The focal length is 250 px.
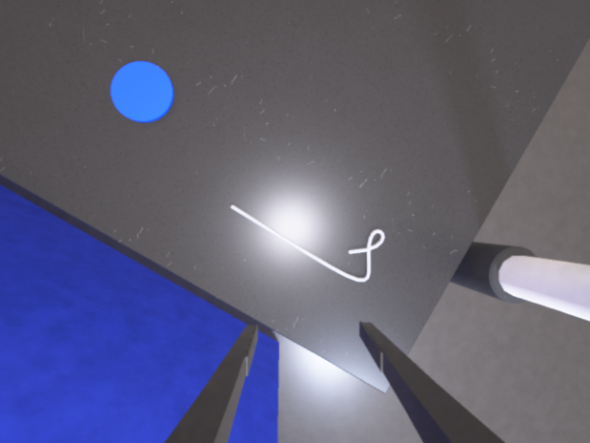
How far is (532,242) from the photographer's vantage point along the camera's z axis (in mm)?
1285

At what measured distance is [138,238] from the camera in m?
0.38

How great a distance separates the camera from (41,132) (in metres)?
0.37

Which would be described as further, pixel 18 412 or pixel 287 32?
pixel 18 412

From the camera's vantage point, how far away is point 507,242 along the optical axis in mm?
1278

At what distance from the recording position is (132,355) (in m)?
0.67

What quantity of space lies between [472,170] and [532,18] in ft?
0.88

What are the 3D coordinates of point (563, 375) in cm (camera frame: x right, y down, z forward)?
(141.1, 81.1, 129.3)

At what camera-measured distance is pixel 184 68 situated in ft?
1.25

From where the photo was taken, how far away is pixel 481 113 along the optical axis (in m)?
0.40

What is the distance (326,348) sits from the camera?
0.39m

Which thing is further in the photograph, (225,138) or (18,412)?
(18,412)

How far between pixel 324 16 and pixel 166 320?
3.193 ft

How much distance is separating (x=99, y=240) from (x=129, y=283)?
0.36 m

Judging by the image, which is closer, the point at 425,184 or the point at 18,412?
the point at 425,184

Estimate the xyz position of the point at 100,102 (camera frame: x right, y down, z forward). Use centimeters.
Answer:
(-28.5, -17.3, 37.3)

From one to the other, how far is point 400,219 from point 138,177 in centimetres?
40.5
